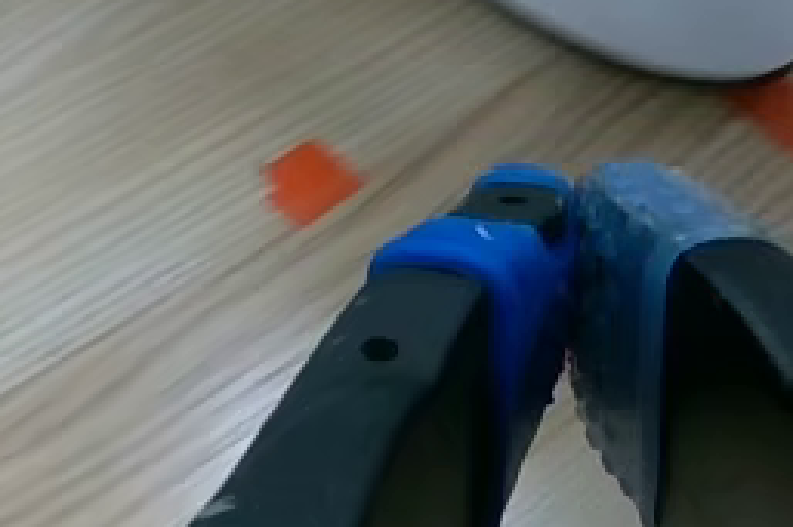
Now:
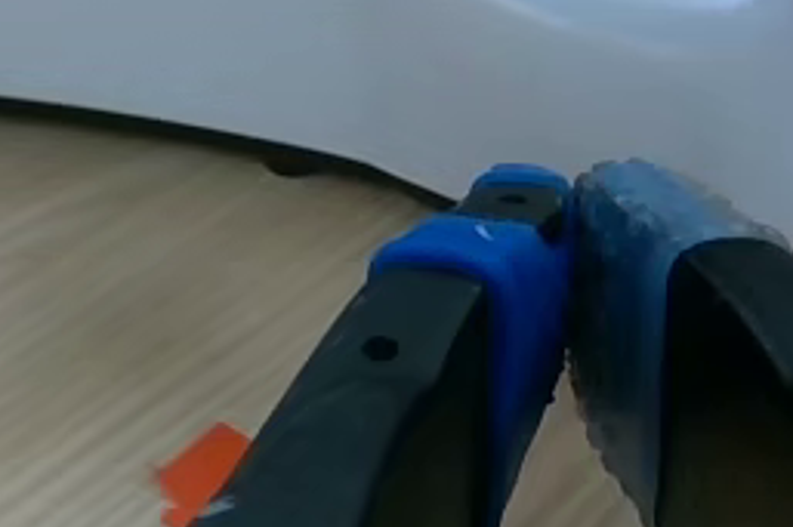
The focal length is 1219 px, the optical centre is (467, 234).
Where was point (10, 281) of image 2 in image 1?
[171, 11]
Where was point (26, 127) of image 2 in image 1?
out of view
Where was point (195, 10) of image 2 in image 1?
out of view
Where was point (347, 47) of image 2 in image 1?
out of view
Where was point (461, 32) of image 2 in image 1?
out of view
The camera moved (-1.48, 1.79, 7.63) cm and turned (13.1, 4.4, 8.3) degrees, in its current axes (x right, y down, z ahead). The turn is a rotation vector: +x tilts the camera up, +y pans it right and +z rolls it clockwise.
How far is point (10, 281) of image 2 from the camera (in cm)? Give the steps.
Match in image 1: (171, 11)
Lens distortion: small
With the camera's turn undone = (171, 11) rotated by (-13.1, -4.4, -8.3) degrees = (64, 342)
Parallax in y = 342 − 281 = 61 px
Pixels from centre = 342 − 234 = 108 px
Depth = (focal length × move down − pixels from centre × move ahead) / parallax = (1219 × 1.79 − 108 × 7.63) / 61 = (2182.01 − 824.04) / 61 = 1357.97 / 61 = 22.3 cm
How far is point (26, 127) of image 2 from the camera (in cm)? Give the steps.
Match in image 1: out of view, so can't triangulate
Depth by eye ≈ 26.4 cm
